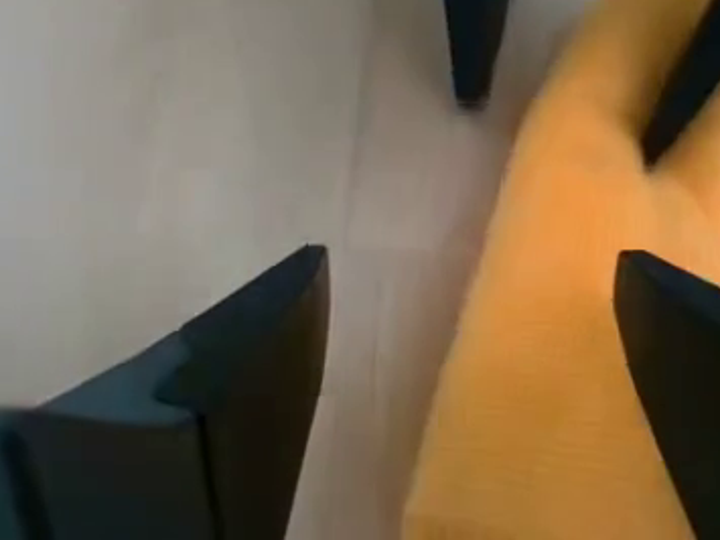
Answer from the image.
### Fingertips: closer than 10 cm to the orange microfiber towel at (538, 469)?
Yes

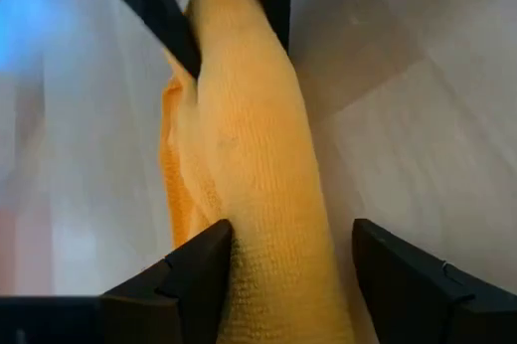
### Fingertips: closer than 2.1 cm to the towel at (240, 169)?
No

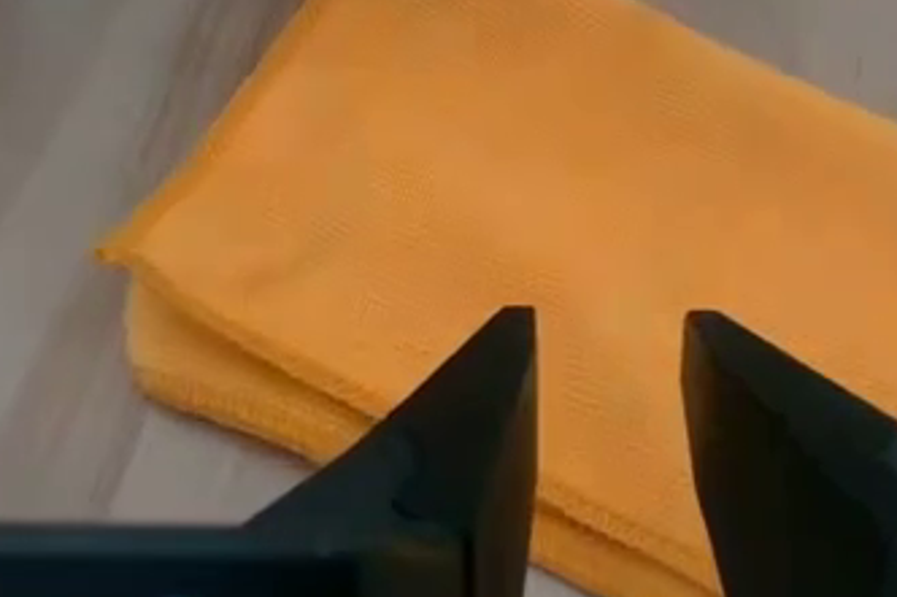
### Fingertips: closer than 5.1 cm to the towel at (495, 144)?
No

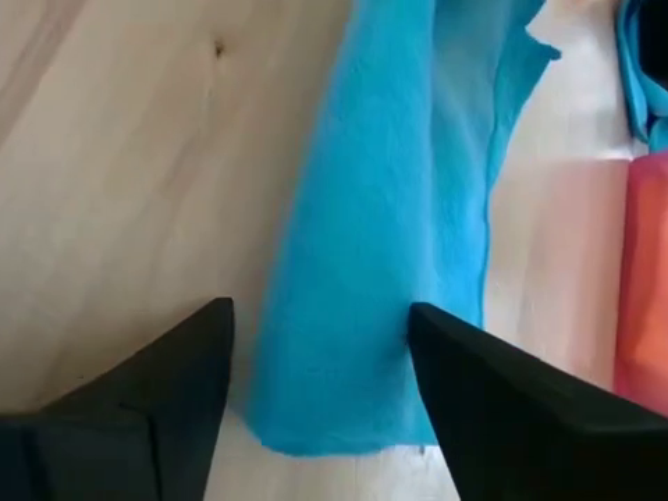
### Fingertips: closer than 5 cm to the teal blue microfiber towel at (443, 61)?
No

